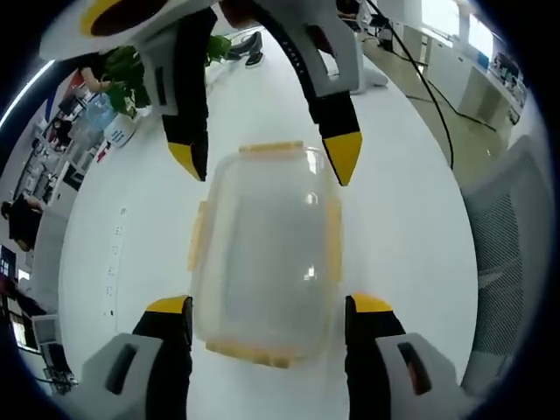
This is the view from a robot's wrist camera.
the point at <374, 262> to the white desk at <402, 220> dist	6.2 cm
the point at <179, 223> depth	24.0 cm
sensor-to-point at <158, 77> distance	7.0 cm
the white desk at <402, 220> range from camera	17.7 cm
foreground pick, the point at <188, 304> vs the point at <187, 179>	the point at <188, 304>
